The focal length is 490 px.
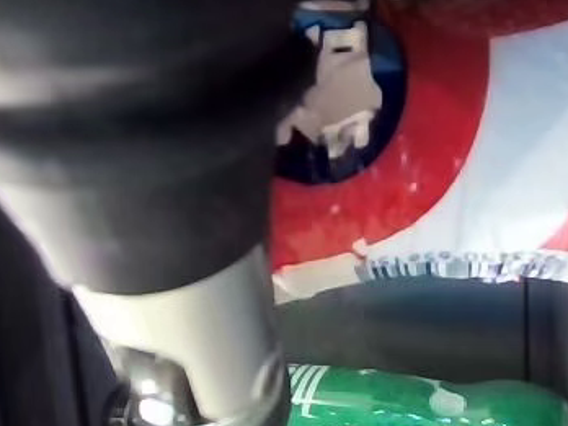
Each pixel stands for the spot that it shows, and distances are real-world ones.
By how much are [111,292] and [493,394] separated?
214 mm

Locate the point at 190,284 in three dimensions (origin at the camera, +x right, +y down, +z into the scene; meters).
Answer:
(-0.013, 0.010, 0.074)

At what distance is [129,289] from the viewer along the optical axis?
7.4 centimetres

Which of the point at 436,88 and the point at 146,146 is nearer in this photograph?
the point at 146,146

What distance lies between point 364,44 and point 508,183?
3.5 cm

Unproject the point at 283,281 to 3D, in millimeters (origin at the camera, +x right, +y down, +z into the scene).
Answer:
(0, 14, 101)

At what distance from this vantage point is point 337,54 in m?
0.083

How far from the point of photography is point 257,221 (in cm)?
7.3

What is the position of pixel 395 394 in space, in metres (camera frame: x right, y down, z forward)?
(0.055, 0.088, 0.243)

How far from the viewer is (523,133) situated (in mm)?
80

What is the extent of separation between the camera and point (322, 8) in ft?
0.276

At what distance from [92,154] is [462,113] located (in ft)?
0.194

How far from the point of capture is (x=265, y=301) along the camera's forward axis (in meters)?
0.083

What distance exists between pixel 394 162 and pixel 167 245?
0.042 meters

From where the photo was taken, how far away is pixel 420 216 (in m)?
0.087

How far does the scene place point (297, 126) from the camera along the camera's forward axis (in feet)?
0.284

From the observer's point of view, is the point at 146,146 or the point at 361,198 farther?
the point at 361,198

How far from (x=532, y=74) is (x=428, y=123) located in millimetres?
20

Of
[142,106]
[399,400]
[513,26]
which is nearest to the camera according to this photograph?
[142,106]

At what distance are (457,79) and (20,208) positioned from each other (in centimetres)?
6.9

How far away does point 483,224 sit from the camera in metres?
0.085

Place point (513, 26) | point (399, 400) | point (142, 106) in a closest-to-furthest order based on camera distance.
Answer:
point (142, 106)
point (513, 26)
point (399, 400)

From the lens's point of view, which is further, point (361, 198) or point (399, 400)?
point (399, 400)
